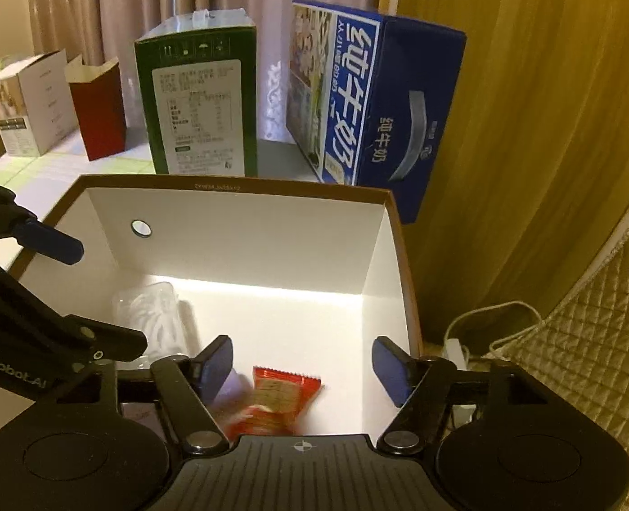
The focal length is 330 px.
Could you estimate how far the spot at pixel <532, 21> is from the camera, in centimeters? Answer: approx. 28.7 cm
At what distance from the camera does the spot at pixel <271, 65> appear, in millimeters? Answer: approx. 1093 mm
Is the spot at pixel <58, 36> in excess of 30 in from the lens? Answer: yes
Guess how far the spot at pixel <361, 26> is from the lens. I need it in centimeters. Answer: approx. 24.2 cm
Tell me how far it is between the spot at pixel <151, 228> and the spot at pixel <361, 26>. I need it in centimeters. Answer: approx. 25.0 cm
